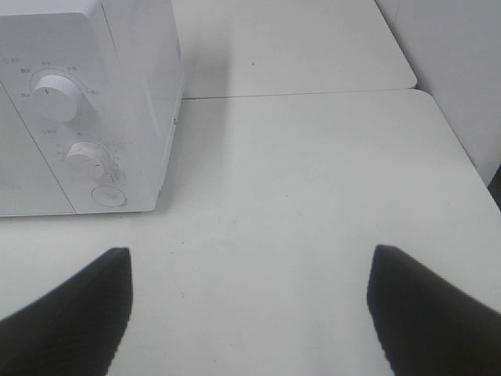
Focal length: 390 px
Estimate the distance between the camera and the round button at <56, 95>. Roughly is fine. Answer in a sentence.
It's 32 cm away.

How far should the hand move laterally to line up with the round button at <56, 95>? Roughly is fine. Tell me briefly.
15 cm left or so.

